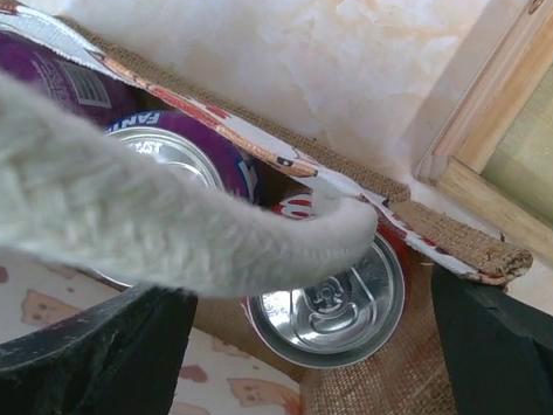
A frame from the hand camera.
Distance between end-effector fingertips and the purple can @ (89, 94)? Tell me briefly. The separation between the fingertips and the purple can @ (89, 94) measures 5 in.
